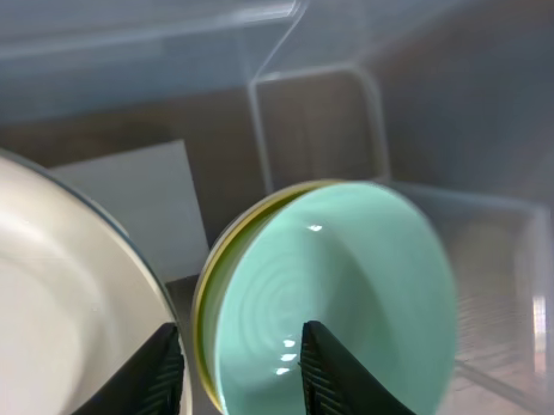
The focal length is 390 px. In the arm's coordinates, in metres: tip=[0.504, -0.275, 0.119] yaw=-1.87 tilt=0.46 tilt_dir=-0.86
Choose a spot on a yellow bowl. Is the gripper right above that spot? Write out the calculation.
Yellow bowl: at (229, 246)
Going straight down, the gripper lands at: (187, 251)
Gap right in the picture ≈ 0.011 m
Gap up in the picture ≈ 0.011 m
Picture right, in the arm's axes = (cos(yaw), sin(yaw)) = (cos(-1.87), sin(-1.87)) = (-0.295, -0.956)
Picture up, in the arm's axes = (-sin(yaw), cos(yaw)) = (0.956, -0.295)
Move = gap right × picture right + gap up × picture up = 0.011 × (-0.295, -0.956) + 0.011 × (0.956, -0.295) = (0.007, -0.014) m
Goal = tip + move = (0.504, -0.275) + (0.007, -0.014) = (0.511, -0.289) m
Length of the move = √(0.007² + (-0.014)²) = 0.016 m
Lined up (within 0.02 m)? 0.016 < 0.02, so yes
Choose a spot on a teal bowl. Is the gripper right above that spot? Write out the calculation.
Teal bowl: at (344, 263)
Going straight down, the gripper lands at: (187, 251)
Gap right in the picture ≈ 0.078 m
Gap up in the picture ≈ -0.004 m
Picture right, in the arm's axes = (cos(yaw), sin(yaw)) = (cos(-1.87), sin(-1.87)) = (-0.295, -0.956)
Picture up, in the arm's axes = (-sin(yaw), cos(yaw)) = (0.956, -0.295)
Move = gap right × picture right + gap up × picture up = 0.078 × (-0.295, -0.956) + (-0.004) × (0.956, -0.295) = (-0.027, -0.073) m
Goal = tip + move = (0.504, -0.275) + (-0.027, -0.073) = (0.477, -0.348) m
Length of the move = √((-0.027)² + (-0.073)²) = 0.078 m
Lined up (within 0.02 m)? 0.078 ≥ 0.02, so no
